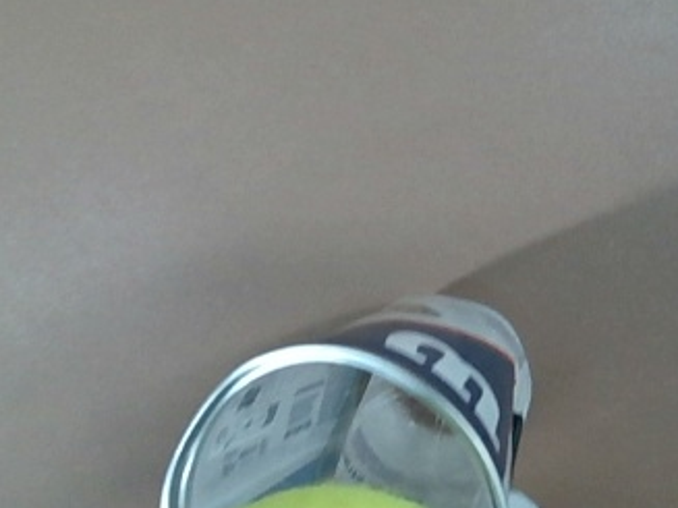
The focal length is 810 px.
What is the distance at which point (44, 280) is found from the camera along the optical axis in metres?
0.40

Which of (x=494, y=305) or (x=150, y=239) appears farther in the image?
(x=150, y=239)

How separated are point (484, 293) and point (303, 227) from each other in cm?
8.7

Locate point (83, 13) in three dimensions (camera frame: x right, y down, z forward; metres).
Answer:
(-0.115, -0.109, 0.374)

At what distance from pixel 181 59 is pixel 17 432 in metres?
0.21

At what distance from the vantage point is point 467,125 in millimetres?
345

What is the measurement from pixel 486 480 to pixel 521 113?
0.19m

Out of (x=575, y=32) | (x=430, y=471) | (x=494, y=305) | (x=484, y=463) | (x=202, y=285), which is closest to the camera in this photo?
(x=484, y=463)

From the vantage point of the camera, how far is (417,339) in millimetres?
211

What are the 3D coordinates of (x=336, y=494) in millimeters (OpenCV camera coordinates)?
(0, 36, 118)

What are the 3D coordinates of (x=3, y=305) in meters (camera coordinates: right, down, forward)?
(-0.165, 0.026, 0.405)

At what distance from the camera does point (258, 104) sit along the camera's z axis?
0.36 metres

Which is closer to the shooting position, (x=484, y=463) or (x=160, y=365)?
(x=484, y=463)

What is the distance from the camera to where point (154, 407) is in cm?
39.7

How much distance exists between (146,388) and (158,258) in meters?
0.07

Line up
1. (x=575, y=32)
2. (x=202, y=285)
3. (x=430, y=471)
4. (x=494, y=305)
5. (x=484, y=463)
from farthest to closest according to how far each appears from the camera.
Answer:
(x=202, y=285) > (x=494, y=305) > (x=575, y=32) > (x=430, y=471) > (x=484, y=463)

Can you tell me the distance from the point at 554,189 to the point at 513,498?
0.15 meters

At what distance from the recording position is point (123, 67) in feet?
1.23

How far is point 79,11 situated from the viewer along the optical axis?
1.227ft

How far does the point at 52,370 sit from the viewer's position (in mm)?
405

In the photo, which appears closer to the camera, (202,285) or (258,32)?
(258,32)

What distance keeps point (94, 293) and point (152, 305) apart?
0.098ft

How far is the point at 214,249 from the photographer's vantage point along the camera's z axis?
1.240 ft
